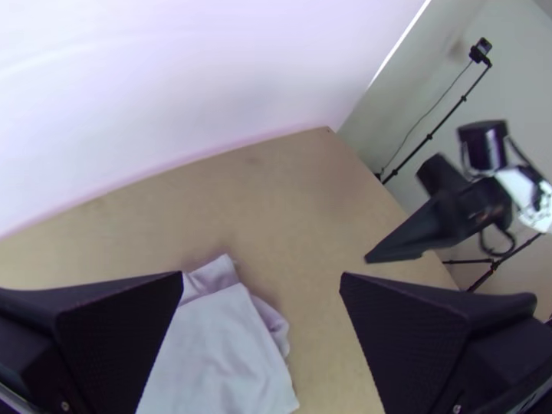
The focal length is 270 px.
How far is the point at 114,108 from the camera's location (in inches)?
10.74

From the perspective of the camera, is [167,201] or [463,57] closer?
[167,201]

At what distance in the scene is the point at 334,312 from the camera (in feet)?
1.334

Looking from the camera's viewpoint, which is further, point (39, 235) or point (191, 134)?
point (191, 134)

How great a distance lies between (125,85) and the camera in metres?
0.259

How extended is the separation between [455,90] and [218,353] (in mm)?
1502

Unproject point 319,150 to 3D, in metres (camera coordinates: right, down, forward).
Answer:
(0.107, -0.139, 0.640)

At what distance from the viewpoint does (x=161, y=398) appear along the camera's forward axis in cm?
22.2

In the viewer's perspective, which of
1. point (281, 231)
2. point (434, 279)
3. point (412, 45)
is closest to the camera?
point (281, 231)

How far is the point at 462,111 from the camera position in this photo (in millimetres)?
1072

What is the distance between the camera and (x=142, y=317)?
0.069 meters

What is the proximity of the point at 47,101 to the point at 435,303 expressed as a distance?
0.345 metres

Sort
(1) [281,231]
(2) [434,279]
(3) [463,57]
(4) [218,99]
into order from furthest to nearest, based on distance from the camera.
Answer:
(3) [463,57] → (2) [434,279] → (1) [281,231] → (4) [218,99]

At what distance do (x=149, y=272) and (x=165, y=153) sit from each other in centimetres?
19.8

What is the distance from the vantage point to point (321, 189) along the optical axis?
0.560 m

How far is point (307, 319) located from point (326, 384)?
0.366ft

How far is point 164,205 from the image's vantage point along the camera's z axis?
1.289ft

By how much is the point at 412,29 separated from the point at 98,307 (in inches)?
38.84

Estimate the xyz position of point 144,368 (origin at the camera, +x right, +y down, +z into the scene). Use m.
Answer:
(-0.041, 0.052, 0.065)

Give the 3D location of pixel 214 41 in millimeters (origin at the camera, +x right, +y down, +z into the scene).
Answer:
(-80, -223, 297)

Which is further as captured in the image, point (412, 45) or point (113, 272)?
point (412, 45)

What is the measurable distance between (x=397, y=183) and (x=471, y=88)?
759mm

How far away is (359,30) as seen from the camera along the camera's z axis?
1.586ft
